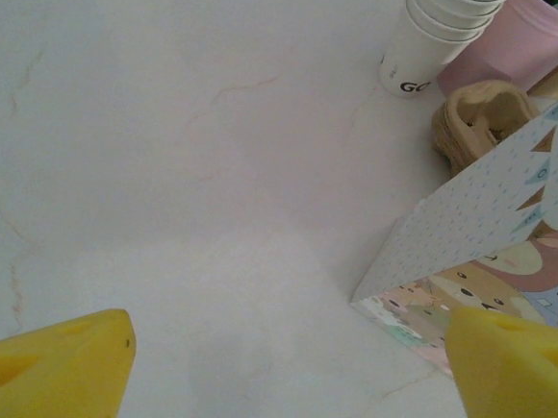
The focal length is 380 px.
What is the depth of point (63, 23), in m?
0.443
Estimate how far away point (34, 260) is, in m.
0.338
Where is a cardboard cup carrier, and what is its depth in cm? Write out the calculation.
Pixel: (480, 120)
Opposite edges: (436, 148), (517, 86)
Size in the image = sqrt((517 - 436)**2 + (148 - 86)**2) = 102 px
True size ~ 11.1 cm
Distance = focal length * true size / size in the image = 380 * 11.1 / 102 = 41.4 cm
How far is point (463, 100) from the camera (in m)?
0.397
